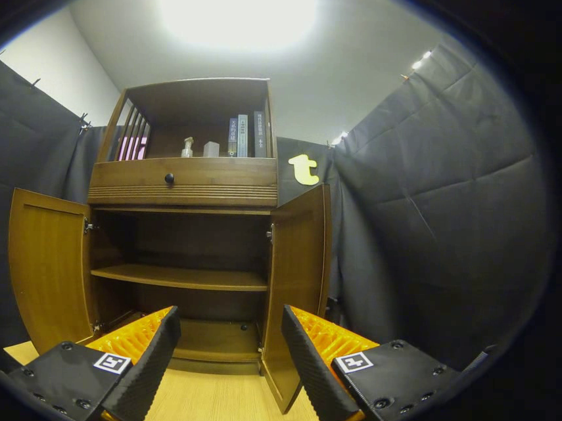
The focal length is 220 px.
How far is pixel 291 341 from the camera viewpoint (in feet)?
0.37

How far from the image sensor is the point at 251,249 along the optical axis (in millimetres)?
867

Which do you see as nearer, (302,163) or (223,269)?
(223,269)

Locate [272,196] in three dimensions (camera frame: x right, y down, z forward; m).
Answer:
(-0.021, -0.040, 0.543)

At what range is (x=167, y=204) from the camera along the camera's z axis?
1.582 feet

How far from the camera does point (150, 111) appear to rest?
0.73 m

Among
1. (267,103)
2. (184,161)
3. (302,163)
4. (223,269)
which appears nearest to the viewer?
(184,161)

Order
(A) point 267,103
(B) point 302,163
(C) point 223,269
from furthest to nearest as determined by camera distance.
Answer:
(B) point 302,163, (C) point 223,269, (A) point 267,103

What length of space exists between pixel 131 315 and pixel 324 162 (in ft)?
5.30

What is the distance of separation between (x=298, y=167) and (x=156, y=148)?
37.22 inches

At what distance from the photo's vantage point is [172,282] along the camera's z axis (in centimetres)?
45.7

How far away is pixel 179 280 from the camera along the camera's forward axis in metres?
0.49

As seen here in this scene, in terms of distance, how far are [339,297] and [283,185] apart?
0.88 metres

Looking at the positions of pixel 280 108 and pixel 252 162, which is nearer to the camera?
pixel 252 162

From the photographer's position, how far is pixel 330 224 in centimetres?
26.8

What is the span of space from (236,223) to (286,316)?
761 mm

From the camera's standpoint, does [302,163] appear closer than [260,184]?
No

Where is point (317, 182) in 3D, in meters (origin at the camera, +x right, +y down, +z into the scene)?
(0.262, -0.216, 1.455)

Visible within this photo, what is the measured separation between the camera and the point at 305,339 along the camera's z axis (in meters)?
0.09

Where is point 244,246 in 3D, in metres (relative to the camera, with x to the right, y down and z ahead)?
(-0.151, 0.172, 0.863)

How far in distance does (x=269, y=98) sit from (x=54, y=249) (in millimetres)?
857

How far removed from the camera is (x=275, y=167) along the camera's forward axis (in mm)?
569

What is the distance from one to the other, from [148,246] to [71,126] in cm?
114.2
